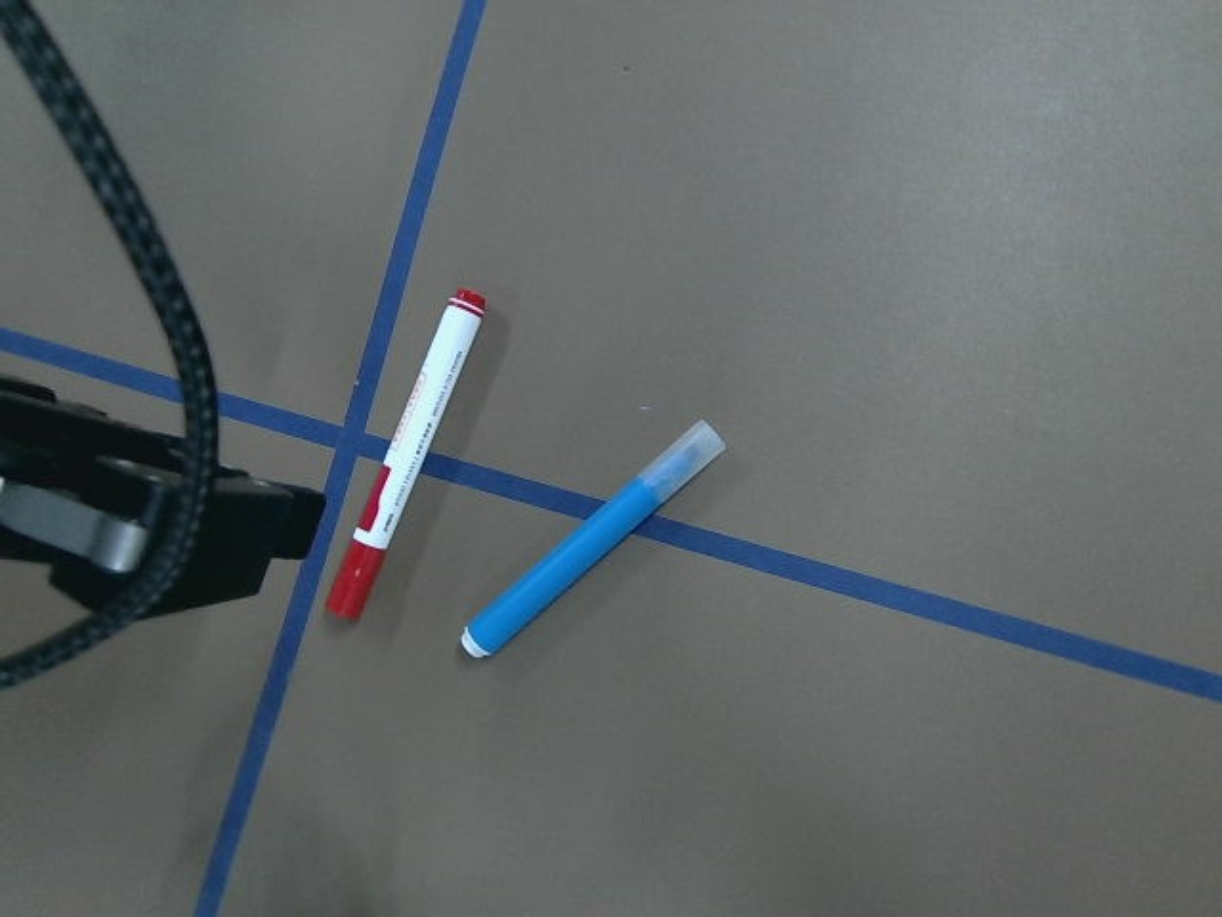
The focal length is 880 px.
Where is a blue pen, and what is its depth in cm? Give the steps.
Location: (697, 447)
Edges: (466, 651), (715, 433)
Size in pixels = sqrt((715 - 466)**2 + (651 - 433)**2) = 331 px
Physical size ~ 13.2 cm
Depth = focal length * physical size / size in pixels = 880 * 13.2 / 331 = 35.1 cm
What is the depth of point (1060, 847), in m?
0.333
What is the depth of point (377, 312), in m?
0.383
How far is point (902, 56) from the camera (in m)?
0.366
